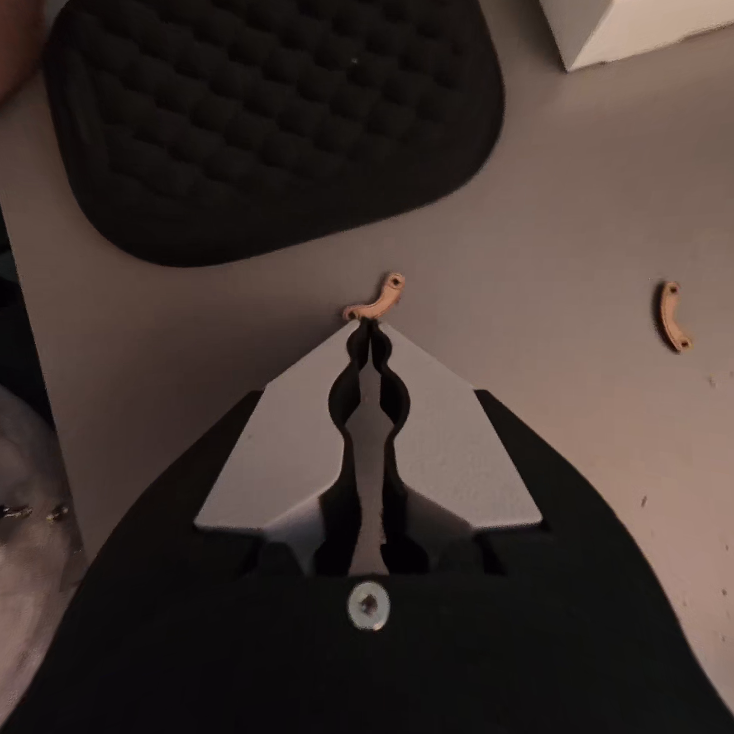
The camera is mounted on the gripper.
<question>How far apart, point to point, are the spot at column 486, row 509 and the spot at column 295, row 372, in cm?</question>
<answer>Somewhere around 6.0 cm.</answer>
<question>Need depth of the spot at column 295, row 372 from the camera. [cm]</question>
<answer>10.3 cm from the camera.</answer>
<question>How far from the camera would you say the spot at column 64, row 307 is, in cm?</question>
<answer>15.6 cm or so.</answer>
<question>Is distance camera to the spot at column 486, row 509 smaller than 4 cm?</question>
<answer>no</answer>
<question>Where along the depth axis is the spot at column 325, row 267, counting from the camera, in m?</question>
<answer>Around 0.157 m.</answer>
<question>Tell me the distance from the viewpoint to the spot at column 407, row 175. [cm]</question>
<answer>It's roughly 14.3 cm from the lens.</answer>
